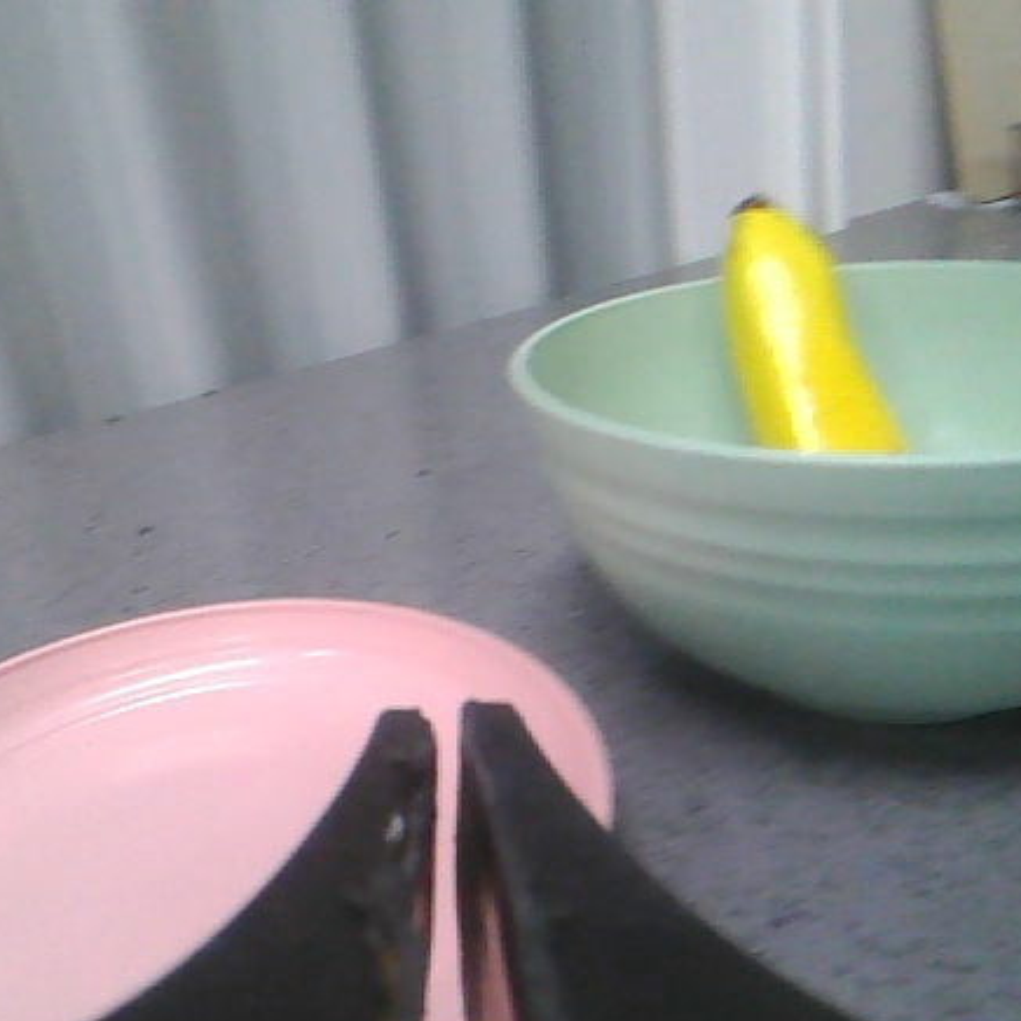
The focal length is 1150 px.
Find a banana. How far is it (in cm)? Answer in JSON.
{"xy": [795, 340], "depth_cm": 37.1}
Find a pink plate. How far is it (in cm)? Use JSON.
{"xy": [43, 820], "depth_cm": 30.1}
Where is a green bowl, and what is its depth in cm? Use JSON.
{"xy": [860, 539], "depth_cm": 23.8}
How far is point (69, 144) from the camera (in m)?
0.645
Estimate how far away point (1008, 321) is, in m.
0.373
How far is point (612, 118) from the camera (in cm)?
82.6
